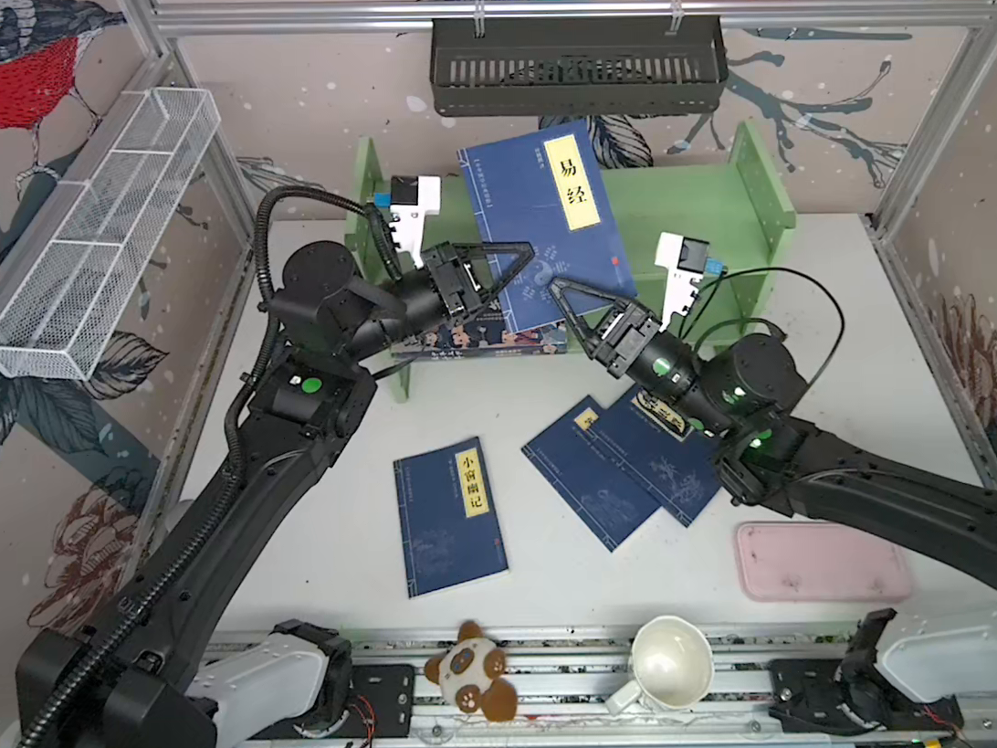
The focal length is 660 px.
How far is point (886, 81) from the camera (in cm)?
104.9
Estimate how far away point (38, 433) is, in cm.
75.4
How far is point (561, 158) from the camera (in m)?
0.650
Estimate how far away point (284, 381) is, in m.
0.544
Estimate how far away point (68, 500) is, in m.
0.807
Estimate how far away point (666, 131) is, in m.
1.134
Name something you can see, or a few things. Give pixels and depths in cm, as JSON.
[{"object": "dark blue leftmost book", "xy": [451, 527], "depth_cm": 86.5}, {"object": "white ceramic mug", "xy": [673, 661], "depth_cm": 75.8}, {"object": "brown white plush toy", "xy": [470, 673], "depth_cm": 73.6}, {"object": "aluminium base rail", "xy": [728, 731], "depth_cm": 72.9}, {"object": "dark blue book under cartoon", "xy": [582, 453], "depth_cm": 92.8}]
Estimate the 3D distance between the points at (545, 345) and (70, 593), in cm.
64.5
